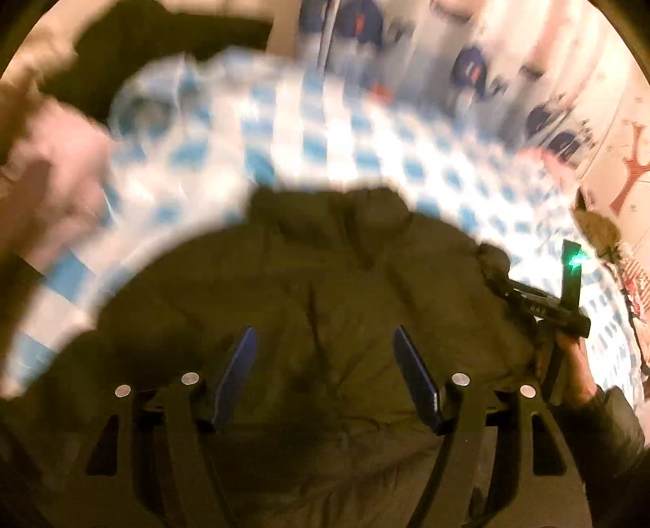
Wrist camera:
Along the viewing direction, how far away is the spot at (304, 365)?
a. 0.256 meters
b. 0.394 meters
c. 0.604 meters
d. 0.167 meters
d
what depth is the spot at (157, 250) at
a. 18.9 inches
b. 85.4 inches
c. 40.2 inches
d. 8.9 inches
d
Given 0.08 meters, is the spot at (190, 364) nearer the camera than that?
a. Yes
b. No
b
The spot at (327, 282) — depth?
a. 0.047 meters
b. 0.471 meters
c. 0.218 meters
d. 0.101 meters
c
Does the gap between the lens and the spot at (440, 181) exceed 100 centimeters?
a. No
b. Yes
a
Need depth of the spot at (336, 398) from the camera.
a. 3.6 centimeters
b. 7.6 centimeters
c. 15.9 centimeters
c
